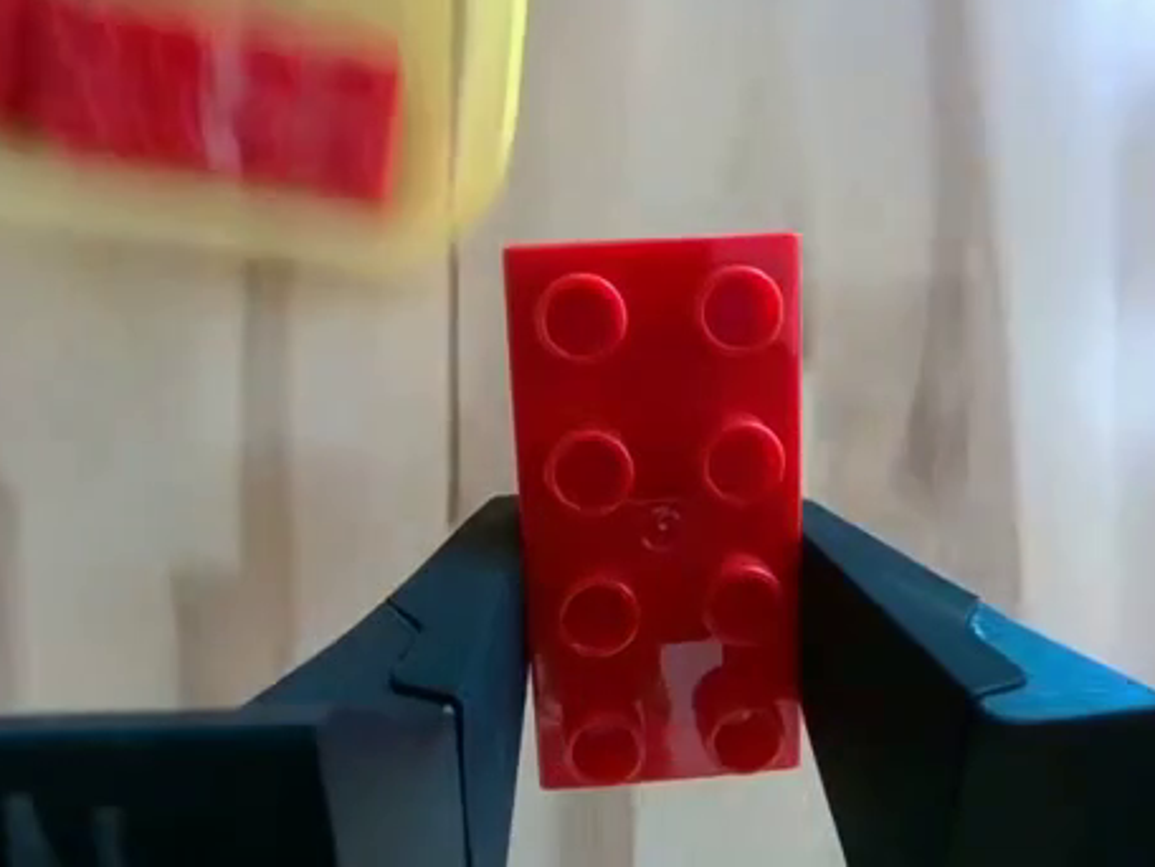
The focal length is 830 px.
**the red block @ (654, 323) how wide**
1.2 inches.

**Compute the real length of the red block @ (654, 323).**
2.3 inches.

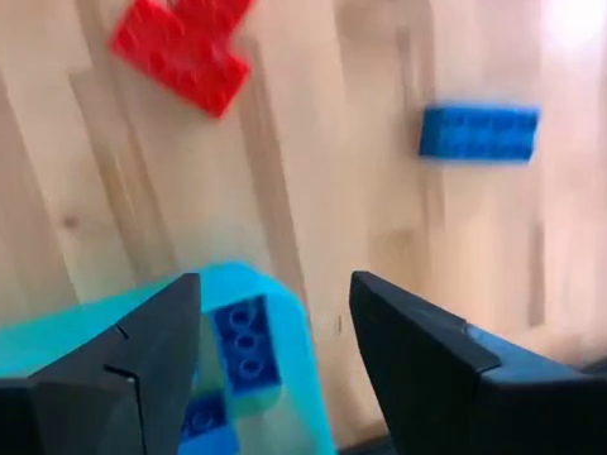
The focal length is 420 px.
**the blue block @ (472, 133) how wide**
1.2 inches.

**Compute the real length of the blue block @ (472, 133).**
2.6 inches.

